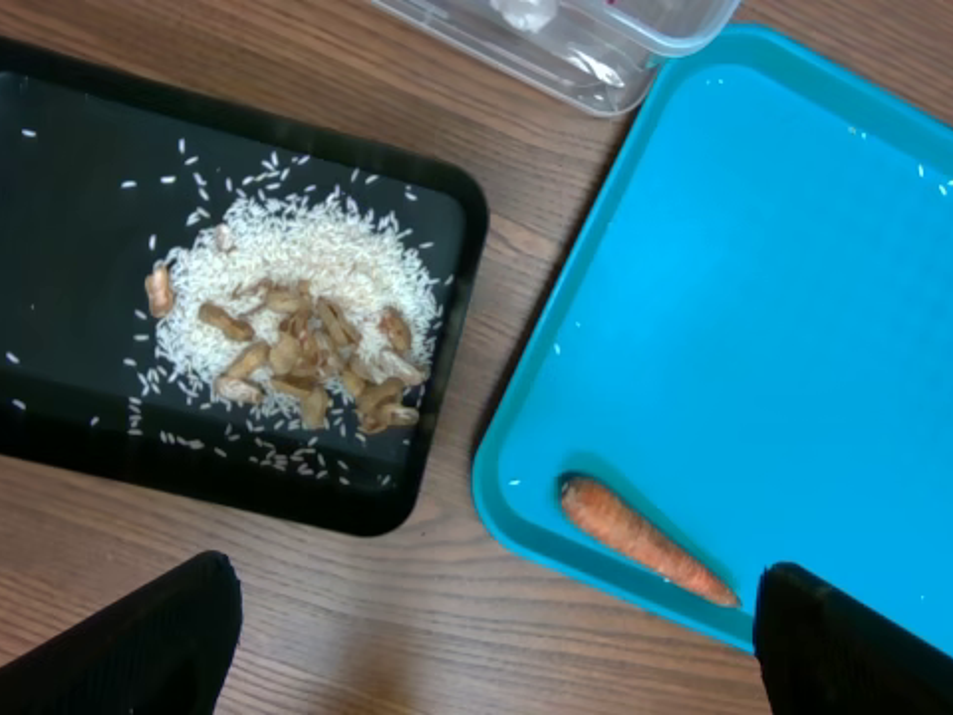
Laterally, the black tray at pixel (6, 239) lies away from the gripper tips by 0.251 m left.
